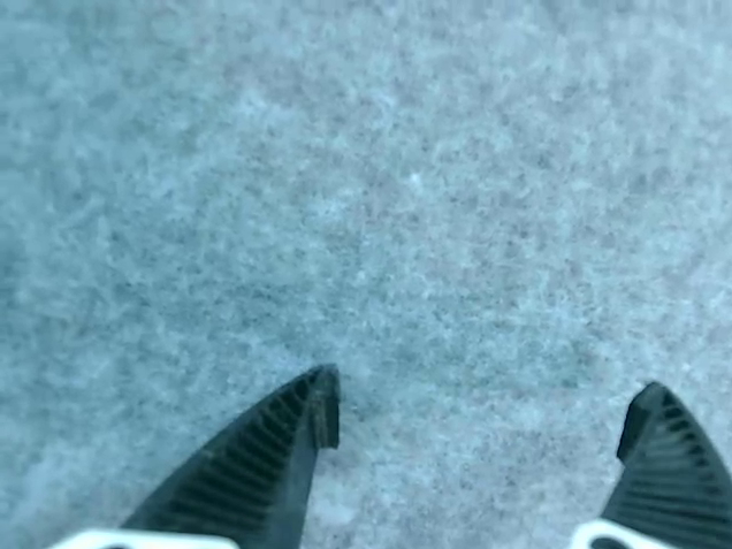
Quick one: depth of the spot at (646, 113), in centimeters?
12.7
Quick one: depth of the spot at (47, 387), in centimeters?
11.0
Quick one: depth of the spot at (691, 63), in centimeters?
12.8
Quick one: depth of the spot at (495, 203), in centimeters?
12.2
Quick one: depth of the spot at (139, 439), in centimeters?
11.4
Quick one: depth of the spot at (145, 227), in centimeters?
11.1
